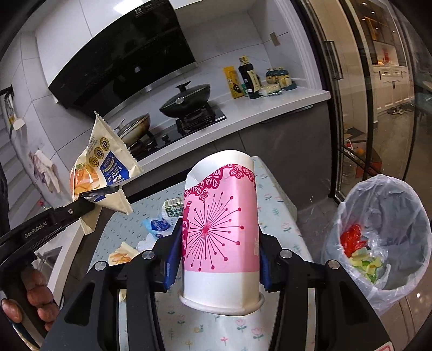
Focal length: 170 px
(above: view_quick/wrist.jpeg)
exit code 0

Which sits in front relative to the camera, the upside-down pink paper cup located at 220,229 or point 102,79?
the upside-down pink paper cup located at 220,229
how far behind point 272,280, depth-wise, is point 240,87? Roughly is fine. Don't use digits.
nine hundred eighty-nine millimetres
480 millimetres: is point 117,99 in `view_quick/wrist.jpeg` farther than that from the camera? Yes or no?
yes
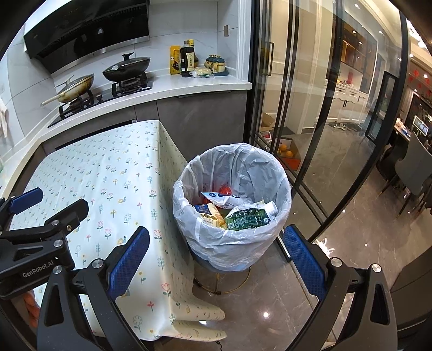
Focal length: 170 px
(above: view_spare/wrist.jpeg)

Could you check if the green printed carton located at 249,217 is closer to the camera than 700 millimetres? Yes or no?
yes
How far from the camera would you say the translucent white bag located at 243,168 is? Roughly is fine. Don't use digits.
four hundred seventy-six millimetres
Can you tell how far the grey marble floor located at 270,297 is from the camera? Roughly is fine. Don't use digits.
seven hundred sixty-eight millimetres
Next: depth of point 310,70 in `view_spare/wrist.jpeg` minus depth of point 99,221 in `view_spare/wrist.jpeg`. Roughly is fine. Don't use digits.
one hundred seventy-six millimetres
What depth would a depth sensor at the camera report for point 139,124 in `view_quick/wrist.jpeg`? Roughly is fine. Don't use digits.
eight hundred sixty millimetres
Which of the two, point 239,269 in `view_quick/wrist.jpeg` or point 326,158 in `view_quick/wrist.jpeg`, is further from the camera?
point 326,158 in `view_quick/wrist.jpeg`
